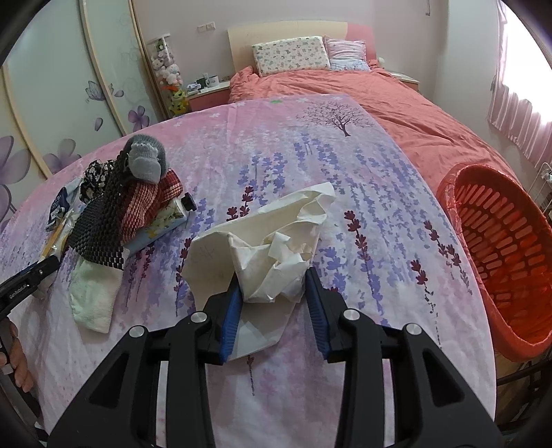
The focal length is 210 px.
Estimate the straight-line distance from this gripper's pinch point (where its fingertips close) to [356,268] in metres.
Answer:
0.054

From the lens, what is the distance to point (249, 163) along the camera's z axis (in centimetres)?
21.9

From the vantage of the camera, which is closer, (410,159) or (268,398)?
(268,398)

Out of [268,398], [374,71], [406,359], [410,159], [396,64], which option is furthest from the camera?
[396,64]

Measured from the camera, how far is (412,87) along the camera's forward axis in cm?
158.7

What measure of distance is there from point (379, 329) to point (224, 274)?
8.4 centimetres

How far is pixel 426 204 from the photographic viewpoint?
16.0 cm

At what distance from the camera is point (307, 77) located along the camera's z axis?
53.83 inches

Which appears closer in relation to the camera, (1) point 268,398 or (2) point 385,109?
(1) point 268,398

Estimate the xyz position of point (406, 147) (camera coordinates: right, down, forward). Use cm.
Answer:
(49.4, -29.2, 65.8)

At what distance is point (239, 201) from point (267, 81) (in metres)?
1.561

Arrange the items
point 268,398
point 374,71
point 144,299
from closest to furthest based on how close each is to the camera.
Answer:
point 268,398 < point 144,299 < point 374,71

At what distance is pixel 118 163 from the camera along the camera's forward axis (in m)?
0.110

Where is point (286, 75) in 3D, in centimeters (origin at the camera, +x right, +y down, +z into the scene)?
(8.6, -120.1, 141.2)

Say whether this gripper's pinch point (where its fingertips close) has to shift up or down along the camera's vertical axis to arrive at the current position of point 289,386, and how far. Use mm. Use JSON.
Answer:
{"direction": "down", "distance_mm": 53}

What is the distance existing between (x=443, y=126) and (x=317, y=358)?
1260 mm

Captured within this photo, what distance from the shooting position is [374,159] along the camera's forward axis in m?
0.207

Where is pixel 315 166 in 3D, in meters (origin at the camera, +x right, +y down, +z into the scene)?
(0.039, -0.058, 0.206)

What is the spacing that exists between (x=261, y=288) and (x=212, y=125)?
0.287m

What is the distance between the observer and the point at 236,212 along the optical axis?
0.178 meters

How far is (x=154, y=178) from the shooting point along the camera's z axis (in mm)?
115

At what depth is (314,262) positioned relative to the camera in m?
0.141

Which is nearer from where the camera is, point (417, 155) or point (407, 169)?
point (407, 169)

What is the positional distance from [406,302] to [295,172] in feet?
0.495

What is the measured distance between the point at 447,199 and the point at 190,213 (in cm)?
26.4

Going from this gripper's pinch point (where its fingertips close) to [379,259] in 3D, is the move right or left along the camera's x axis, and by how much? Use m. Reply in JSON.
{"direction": "right", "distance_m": 0.072}

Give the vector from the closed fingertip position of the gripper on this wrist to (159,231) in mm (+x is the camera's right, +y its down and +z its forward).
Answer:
(-98, -31, 29)
